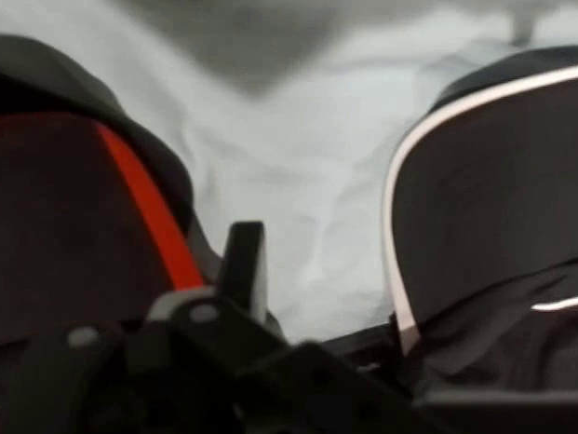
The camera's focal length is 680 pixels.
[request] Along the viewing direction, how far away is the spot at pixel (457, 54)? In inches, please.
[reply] 10.4 inches
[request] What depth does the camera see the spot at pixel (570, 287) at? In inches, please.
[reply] 10.7 inches
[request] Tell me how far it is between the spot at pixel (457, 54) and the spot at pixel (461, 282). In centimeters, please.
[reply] 9.3 centimeters
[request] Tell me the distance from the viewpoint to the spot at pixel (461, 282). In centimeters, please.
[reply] 28.2 centimeters
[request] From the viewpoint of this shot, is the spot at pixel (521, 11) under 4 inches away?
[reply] no
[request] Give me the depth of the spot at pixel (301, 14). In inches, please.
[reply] 9.7 inches
